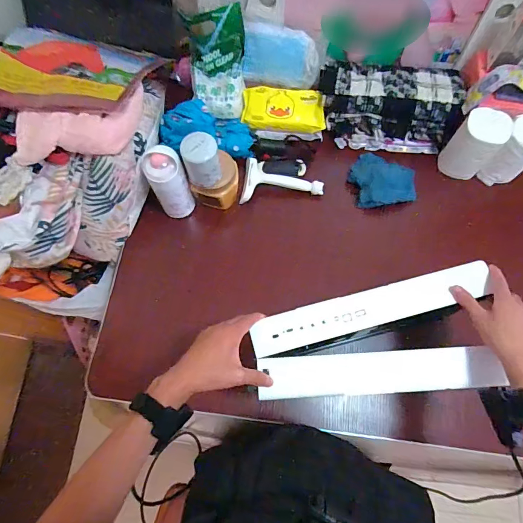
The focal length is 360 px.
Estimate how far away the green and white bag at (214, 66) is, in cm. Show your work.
Endpoints: (207, 0), (226, 119)
True span ≈ 26.7 cm
Span in the image = sqrt((226 - 207)^2 + (119 - 0)^2) = 121 px
Depth = focal length * true span / span in the image = 360 * 26.7 / 121 = 79.4 cm
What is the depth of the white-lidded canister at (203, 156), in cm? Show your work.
Endpoints: (193, 132), (212, 188)
True span ≈ 11.0 cm
Span in the image = sqrt((212 - 193)^2 + (188 - 132)^2) = 59 px
Depth = focal length * true span / span in the image = 360 * 11.0 / 59 = 67.1 cm
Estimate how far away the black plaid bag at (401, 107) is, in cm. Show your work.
Endpoints: (317, 88), (464, 99)
True span ≈ 33.2 cm
Span in the image = sqrt((464 - 317)^2 + (99 - 88)^2) = 147 px
Depth = focal length * true span / span in the image = 360 * 33.2 / 147 = 81.3 cm
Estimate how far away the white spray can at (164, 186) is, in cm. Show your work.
Endpoints: (152, 147), (187, 216)
True span ≈ 15.5 cm
Span in the image = sqrt((187 - 152)^2 + (216 - 147)^2) = 77 px
Depth = focal length * true span / span in the image = 360 * 15.5 / 77 = 72.5 cm
